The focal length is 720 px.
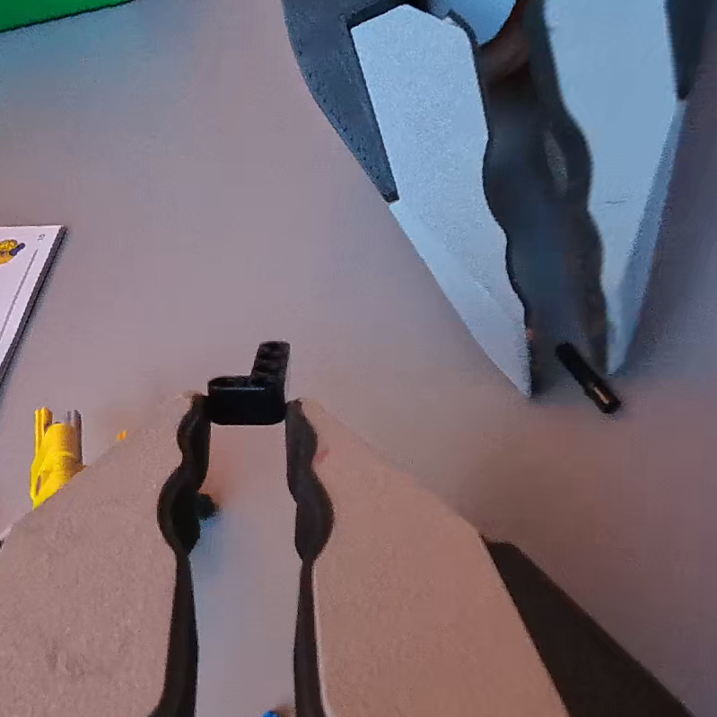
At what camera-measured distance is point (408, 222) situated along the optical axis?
194 mm

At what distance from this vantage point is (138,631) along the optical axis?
0.074 metres

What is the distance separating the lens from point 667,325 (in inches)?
8.72

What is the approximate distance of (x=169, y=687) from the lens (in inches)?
2.67

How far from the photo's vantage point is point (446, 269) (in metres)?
0.197

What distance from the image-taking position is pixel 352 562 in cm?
8.9

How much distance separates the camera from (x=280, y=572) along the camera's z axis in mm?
188
